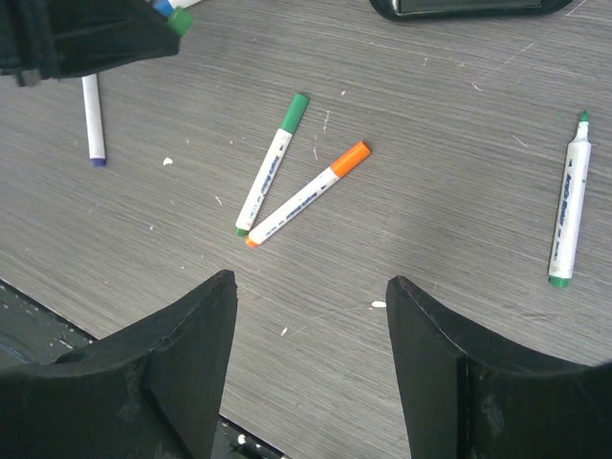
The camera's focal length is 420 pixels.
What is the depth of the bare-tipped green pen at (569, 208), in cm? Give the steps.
Physical span: about 11.2 cm
Opposite edges: (558, 286), (584, 112)
Apparent span = sqrt((584 - 558)^2 + (286 - 112)^2) = 176 px
Distance = focal length * physical span / apparent span = 420 * 11.2 / 176 = 26.7 cm
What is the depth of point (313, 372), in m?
0.331
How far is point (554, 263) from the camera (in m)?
0.265
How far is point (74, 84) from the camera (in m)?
0.411
